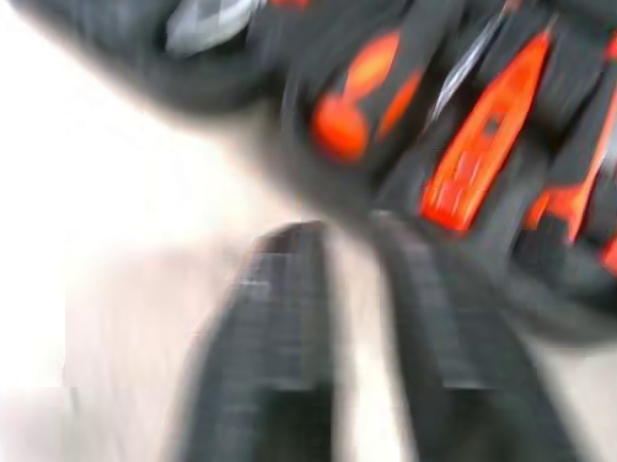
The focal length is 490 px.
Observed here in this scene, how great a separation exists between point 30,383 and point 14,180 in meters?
0.068

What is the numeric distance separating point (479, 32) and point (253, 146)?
10.0cm

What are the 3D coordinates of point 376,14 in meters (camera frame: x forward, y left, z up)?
(0.178, -0.026, 0.081)

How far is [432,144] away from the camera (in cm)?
16.6

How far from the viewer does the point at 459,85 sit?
17.7 cm

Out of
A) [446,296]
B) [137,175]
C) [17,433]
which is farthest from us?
[137,175]

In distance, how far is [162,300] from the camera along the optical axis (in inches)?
5.90

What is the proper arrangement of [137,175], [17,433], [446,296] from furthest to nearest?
[137,175], [17,433], [446,296]

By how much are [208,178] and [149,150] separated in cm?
2.4

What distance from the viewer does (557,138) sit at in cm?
17.5

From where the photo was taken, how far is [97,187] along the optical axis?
0.533 ft

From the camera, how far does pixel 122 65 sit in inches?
6.78

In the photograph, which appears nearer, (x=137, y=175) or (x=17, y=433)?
(x=17, y=433)

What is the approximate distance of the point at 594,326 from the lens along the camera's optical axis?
0.492 feet

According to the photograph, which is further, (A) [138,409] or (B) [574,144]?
(B) [574,144]

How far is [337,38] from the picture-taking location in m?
0.172

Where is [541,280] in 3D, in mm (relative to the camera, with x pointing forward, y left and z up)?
(153, -73, -15)

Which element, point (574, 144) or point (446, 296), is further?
point (574, 144)

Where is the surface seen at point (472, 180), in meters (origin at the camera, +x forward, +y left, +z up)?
(0.162, -0.055, 0.017)

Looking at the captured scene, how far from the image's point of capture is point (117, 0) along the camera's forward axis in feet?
0.563

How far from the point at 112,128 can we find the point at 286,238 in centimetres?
11.7

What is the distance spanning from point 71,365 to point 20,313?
0.022 meters
